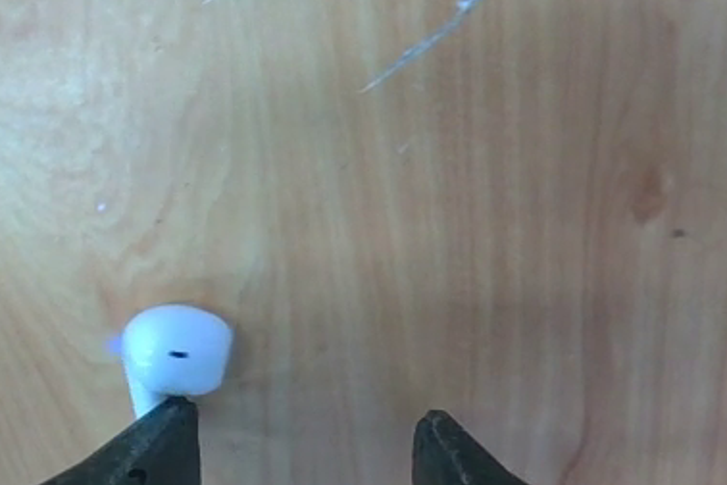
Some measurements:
Let's figure out how wide the white stemmed earbud near (177, 337) is. Give it in cm. Answer in a sentence.
A grasp on the white stemmed earbud near (177, 337) requires a jaw opening of about 2.0 cm.
